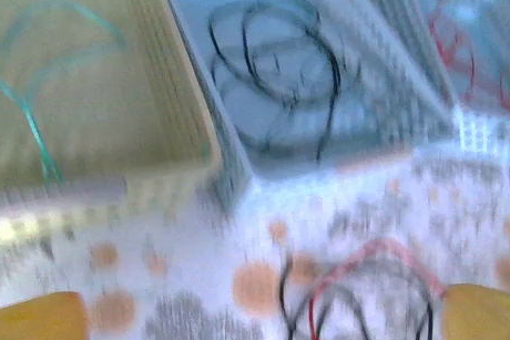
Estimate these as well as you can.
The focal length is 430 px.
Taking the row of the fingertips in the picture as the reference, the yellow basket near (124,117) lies above it.
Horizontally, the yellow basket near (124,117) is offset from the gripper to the left.
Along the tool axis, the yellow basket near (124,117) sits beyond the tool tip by 0.27 metres.
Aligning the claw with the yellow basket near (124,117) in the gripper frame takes 0.11 metres left and 0.06 metres down.
